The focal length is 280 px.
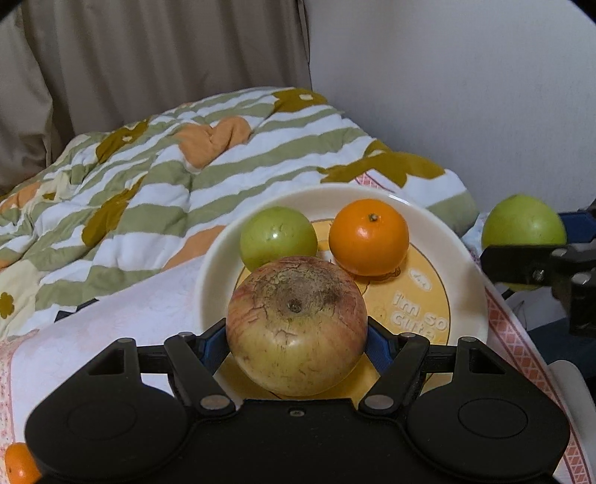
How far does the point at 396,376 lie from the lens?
0.074 m

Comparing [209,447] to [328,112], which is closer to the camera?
[209,447]

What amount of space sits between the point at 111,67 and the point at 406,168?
118.7cm

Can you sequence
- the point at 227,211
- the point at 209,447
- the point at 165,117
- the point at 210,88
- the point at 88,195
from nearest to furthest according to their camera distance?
the point at 209,447 < the point at 227,211 < the point at 88,195 < the point at 165,117 < the point at 210,88

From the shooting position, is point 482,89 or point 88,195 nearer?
point 482,89

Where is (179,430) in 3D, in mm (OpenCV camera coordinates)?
(-25, 37, 48)

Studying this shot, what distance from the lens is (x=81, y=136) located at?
0.818 meters

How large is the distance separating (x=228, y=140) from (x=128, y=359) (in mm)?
719

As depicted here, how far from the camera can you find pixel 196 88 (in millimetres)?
1010

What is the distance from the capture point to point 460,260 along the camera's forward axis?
186 mm

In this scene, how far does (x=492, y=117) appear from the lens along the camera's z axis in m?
0.455

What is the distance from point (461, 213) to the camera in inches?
16.04

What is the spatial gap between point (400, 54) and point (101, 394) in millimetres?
880

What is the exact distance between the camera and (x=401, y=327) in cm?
18.3

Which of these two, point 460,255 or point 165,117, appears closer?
point 460,255

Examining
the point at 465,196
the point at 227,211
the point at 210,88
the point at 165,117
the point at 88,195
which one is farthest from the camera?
the point at 210,88

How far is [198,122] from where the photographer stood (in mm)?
789

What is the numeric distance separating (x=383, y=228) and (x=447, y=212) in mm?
294

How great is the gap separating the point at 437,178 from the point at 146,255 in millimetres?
526

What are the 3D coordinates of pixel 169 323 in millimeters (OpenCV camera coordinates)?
(-99, 50, 197)

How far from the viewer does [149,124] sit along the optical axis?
0.808 m

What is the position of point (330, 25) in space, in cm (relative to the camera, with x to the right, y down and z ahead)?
(12.0, -86.0, 75.0)

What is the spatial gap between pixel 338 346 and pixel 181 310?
5.67 inches
